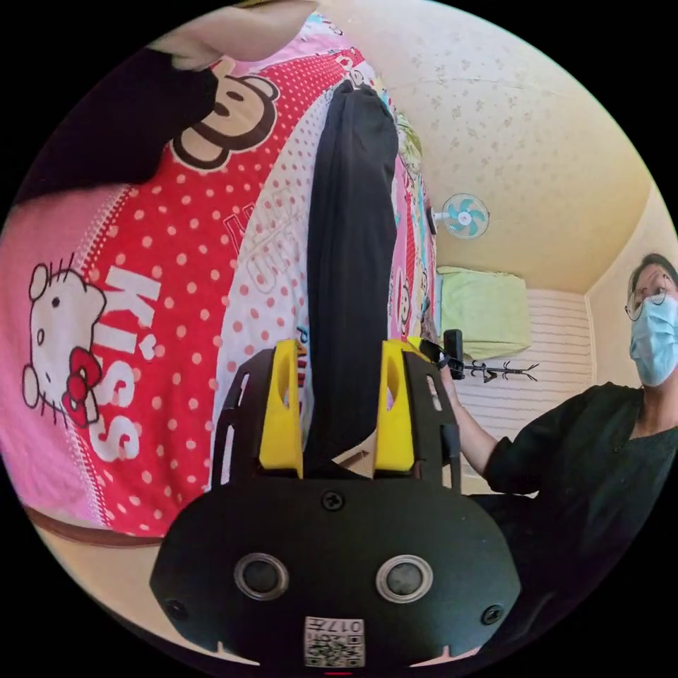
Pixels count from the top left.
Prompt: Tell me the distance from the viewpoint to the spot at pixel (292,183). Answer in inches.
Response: 6.1 in

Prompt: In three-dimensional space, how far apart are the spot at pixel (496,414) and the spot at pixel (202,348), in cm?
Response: 256.4 cm

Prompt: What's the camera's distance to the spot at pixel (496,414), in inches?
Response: 69.5 in

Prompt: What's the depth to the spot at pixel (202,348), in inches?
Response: 4.1 in

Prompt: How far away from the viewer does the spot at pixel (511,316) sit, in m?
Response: 1.558 m

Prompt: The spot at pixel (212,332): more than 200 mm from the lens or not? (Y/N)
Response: N

